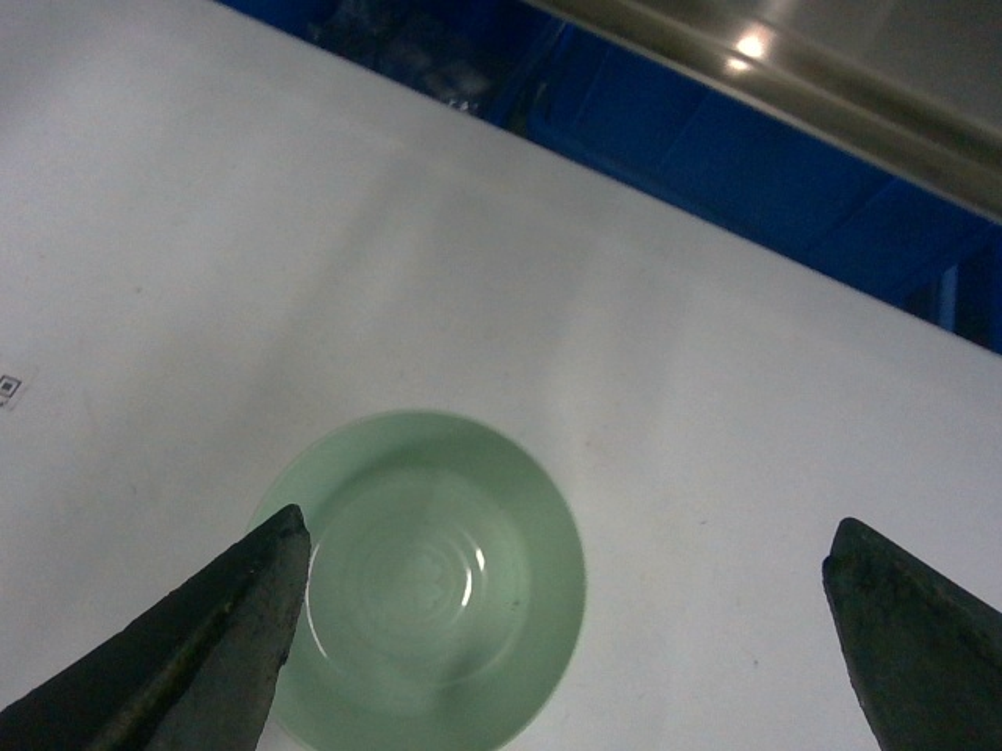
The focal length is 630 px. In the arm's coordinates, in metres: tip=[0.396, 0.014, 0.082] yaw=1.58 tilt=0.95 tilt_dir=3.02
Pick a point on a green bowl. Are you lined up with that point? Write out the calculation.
Green bowl: at (425, 571)
Where the gripper would land, going straight down: (466, 611)
Error right in the image ~ -0.017 m
Error up in the image ~ 0.014 m
Image right, in the arm's axes = (cos(yaw), sin(yaw)) = (cos(1.58), sin(1.58)) = (-0.009, 1.000)
Image up, in the arm's axes = (-sin(yaw), cos(yaw)) = (-1.000, -0.009)
Move = error right * image right + error up * image up = -0.017 * (-0.009, 1.000) + 0.014 * (-1.000, -0.009) = (-0.014, -0.017) m
New position = tip + move = (0.396, 0.014) + (-0.014, -0.017) = (0.382, -0.003) m
Length of the move = sqrt((-0.014)**2 + (-0.017)**2) = 0.022 m
Lined up (within 0.02 m)? 0.022 >= 0.02, so no
